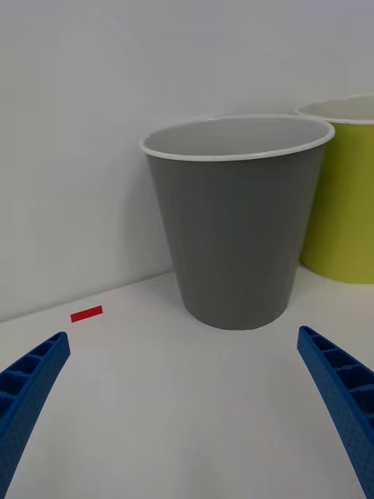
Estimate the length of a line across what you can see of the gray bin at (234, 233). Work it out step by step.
True size ≈ 28.4 cm
Edge pixels: (235, 117), (254, 328)
Apparent size = sqrt((254 - 235)^2 + (328 - 117)^2) = 212 px
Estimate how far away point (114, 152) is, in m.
0.402
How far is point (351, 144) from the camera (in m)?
0.342
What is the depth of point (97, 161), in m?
0.399
